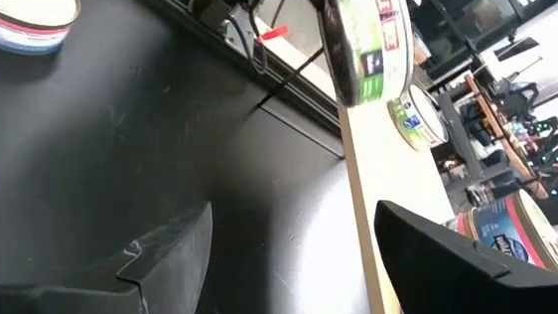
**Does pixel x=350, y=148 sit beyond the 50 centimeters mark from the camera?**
Nope.

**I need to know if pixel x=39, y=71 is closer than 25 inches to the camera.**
Yep.

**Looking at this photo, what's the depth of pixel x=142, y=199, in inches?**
About 11.4 inches.

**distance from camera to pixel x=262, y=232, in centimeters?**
Around 37.2 centimeters.

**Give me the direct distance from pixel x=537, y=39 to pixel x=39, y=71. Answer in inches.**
Roughly 183.8 inches.

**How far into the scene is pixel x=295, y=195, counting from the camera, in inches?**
About 17.6 inches from the camera.

